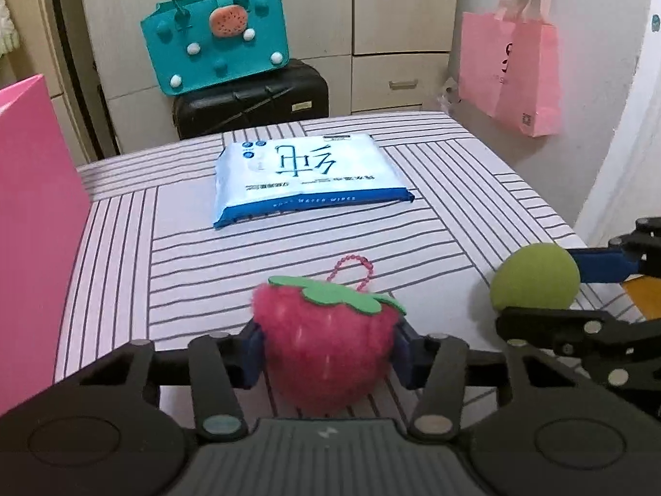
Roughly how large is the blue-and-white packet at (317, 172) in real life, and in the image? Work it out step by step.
Physical size ≈ 12.1 cm
Endpoints: (216, 187), (389, 162)
Size in the image = sqrt((389 - 216)^2 + (187 - 162)^2) = 175 px
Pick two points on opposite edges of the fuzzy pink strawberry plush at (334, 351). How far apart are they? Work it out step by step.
Physical size ≈ 4.8 cm
Endpoints: (264, 335), (389, 365)
Size in the image = sqrt((389 - 264)^2 + (365 - 335)^2) = 129 px
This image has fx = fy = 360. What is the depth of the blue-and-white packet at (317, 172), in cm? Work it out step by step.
Depth = focal length * physical size / size in the image = 360 * 12.1 / 175 = 24.9 cm
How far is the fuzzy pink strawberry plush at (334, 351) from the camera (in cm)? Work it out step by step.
Depth = focal length * physical size / size in the image = 360 * 4.8 / 129 = 13.4 cm
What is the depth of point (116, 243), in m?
0.210
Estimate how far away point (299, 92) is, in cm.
75.7
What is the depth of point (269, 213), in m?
0.230
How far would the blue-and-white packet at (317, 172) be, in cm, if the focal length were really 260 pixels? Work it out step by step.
Depth = focal length * physical size / size in the image = 260 * 12.1 / 175 = 18.0 cm
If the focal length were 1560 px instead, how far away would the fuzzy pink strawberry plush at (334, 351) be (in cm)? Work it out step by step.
Depth = focal length * physical size / size in the image = 1560 * 4.8 / 129 = 58.0 cm
